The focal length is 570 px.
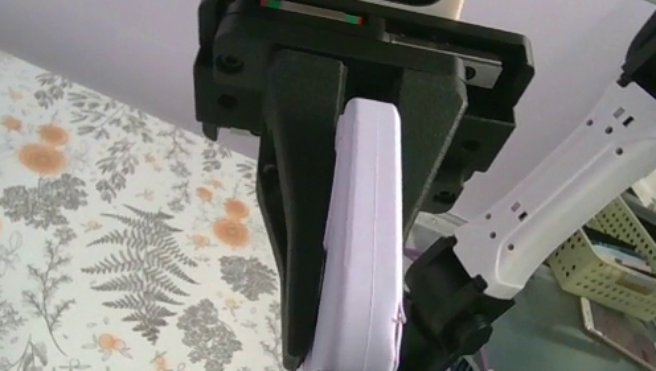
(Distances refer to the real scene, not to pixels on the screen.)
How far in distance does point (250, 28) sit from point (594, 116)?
0.368m

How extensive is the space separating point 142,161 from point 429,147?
0.525m

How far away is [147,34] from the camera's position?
702 millimetres

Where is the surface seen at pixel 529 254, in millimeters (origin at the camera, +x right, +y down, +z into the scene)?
(164, 56, 459)

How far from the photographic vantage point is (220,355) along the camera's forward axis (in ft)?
1.597

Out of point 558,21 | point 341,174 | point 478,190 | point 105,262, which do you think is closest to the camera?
point 341,174

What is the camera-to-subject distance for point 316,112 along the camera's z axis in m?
0.150

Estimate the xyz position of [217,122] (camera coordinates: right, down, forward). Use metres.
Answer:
(-0.037, -0.021, 0.196)

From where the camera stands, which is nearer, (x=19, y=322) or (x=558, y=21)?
(x=19, y=322)

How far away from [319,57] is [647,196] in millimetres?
1350

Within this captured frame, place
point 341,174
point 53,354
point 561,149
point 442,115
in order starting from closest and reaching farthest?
point 341,174 < point 442,115 < point 53,354 < point 561,149

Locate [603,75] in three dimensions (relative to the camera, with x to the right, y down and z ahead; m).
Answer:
(0.363, -0.145, 0.743)

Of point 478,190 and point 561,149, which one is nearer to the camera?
point 561,149

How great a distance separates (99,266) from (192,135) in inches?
9.78

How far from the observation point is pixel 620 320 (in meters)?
0.873

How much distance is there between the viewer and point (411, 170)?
0.149 metres

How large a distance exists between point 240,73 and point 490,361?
58.5cm

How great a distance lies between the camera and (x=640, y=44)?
0.422m

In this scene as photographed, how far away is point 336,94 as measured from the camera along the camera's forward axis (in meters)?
0.152

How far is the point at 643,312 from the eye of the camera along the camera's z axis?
0.896 meters

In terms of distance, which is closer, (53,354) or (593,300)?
(53,354)

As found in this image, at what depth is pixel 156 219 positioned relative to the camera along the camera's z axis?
22.54 inches

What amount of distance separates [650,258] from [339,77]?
0.981m
